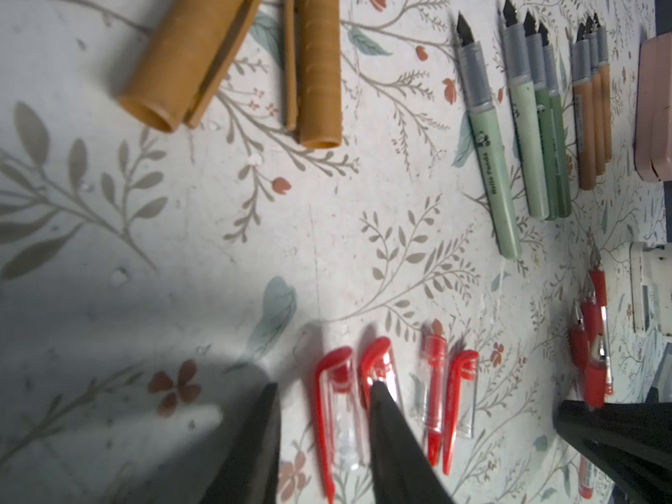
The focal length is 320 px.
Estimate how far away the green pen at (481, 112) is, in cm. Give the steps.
Real size ≈ 12.0 cm
Edge pixels: (461, 16), (512, 259)
Size in pixels = √((512 − 461)² + (259 − 16)²) = 248 px
Distance = focal length × real size / size in pixels = 320 × 12.0 / 248 = 15.5 cm
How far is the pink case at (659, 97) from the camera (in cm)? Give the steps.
Real size ≈ 16.9 cm
Edge pixels: (655, 182), (663, 34)
Size in pixels = √((663 − 655)² + (182 − 34)²) = 148 px
Distance = focal length × real size / size in pixels = 320 × 16.9 / 148 = 36.5 cm
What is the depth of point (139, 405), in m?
0.076
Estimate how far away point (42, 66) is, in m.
0.066
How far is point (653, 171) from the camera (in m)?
0.383
